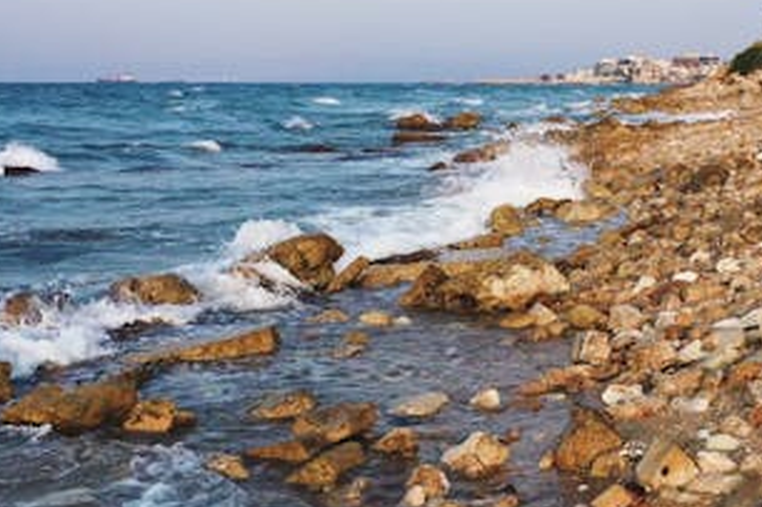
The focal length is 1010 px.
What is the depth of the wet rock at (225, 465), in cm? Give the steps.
Edges: (206, 461), (250, 475)
Real size ≈ 33.2 cm
Apparent size = sqrt((250 - 206)^2 + (475 - 461)^2) = 46 px
Distance = focal length * real size / apparent size = 1010 * 33.2 / 46 = 729.0 cm
